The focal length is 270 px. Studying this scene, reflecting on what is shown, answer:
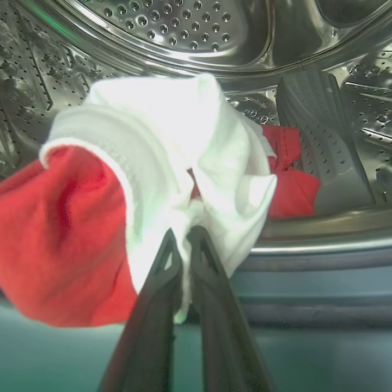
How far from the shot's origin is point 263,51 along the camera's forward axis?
324 mm

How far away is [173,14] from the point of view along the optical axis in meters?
0.31

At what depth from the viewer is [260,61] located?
1.087ft

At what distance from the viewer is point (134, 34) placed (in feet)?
1.06

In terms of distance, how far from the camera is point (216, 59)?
338mm

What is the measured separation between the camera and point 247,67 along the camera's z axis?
33.7 cm

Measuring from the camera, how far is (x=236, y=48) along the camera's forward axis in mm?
327
